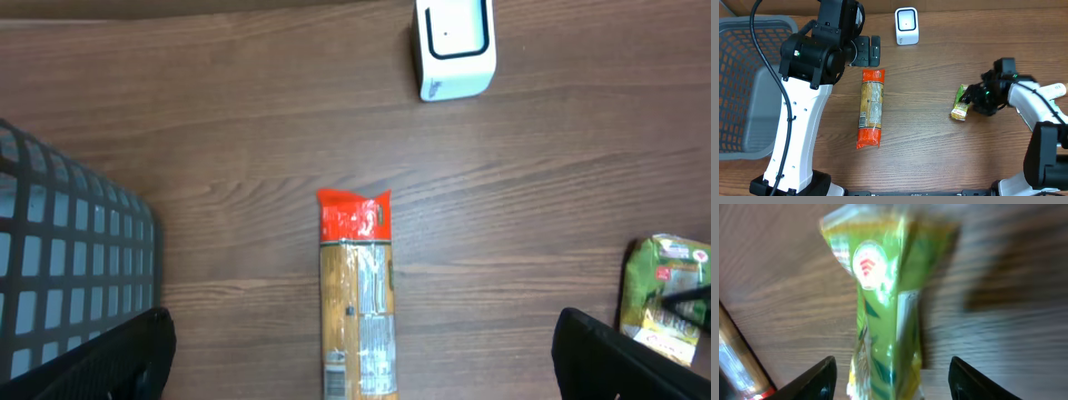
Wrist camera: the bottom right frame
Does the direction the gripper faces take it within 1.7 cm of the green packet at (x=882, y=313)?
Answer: no
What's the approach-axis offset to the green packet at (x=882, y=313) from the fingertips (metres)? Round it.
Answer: 0.01
